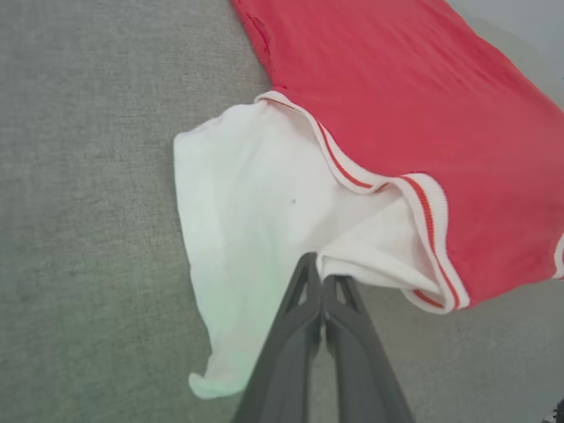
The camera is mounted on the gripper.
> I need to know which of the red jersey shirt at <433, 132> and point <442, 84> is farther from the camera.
Point <442, 84>.
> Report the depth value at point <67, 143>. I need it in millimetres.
160 mm.
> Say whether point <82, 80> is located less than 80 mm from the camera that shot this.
No.
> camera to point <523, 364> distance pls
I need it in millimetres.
204 mm.
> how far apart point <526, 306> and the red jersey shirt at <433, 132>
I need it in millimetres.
155 mm.
